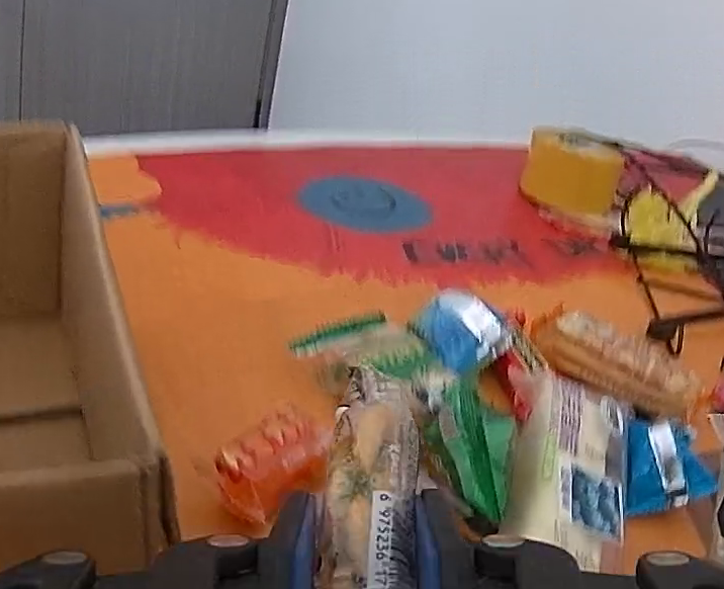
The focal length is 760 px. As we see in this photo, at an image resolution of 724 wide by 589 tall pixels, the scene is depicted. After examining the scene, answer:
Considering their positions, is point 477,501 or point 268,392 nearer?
point 477,501

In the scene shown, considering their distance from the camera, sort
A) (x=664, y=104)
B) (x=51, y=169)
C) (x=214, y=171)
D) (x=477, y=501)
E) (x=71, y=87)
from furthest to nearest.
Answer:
1. (x=71, y=87)
2. (x=664, y=104)
3. (x=214, y=171)
4. (x=51, y=169)
5. (x=477, y=501)

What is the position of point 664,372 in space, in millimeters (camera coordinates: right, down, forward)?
(151, 38, 354)

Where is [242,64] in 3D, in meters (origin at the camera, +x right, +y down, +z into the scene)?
(-0.336, -0.649, 2.036)

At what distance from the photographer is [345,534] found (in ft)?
0.439

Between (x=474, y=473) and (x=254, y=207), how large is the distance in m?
0.278

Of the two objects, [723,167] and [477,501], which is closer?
[477,501]

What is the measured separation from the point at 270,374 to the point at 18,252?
0.423 ft

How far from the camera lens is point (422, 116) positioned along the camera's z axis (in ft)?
4.846

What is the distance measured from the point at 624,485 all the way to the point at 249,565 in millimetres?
225

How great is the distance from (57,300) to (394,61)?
4.328ft

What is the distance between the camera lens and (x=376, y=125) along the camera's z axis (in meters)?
1.628

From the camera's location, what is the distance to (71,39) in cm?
176.4

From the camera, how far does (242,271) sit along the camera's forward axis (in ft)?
1.378

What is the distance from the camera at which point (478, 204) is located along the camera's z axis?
1.854 ft

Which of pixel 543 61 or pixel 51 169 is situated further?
pixel 543 61

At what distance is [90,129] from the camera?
1.920 m

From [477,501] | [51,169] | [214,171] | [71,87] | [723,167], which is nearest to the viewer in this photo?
[477,501]

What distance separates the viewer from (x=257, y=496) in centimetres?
25.7

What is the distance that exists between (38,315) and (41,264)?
27 mm

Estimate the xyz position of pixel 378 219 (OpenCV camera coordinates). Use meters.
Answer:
(0.011, -0.051, 0.508)

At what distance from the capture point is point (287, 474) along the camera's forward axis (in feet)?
0.872

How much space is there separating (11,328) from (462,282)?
26.0 cm
